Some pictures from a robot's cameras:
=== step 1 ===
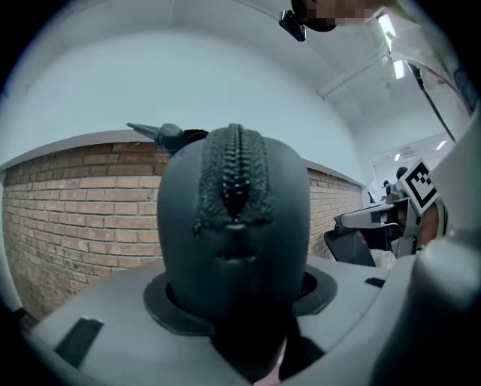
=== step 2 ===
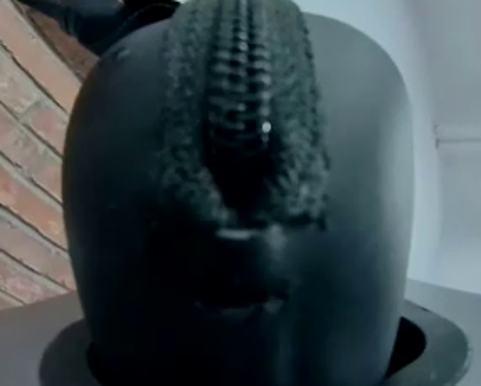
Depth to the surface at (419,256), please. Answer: 166 cm
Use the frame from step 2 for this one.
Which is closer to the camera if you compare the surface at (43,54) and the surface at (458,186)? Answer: the surface at (43,54)
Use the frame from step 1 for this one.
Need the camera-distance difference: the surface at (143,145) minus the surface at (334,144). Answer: -54 cm
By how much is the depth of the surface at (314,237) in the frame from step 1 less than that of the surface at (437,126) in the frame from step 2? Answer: 80 cm
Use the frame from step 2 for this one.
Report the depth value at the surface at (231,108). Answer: 4 cm
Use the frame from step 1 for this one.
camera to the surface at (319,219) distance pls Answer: 88 cm
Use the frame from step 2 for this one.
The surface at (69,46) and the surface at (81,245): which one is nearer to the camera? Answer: the surface at (81,245)
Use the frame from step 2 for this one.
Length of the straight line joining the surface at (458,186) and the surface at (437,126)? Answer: 82 cm
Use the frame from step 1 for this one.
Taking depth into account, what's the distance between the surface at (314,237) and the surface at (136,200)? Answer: 120 cm
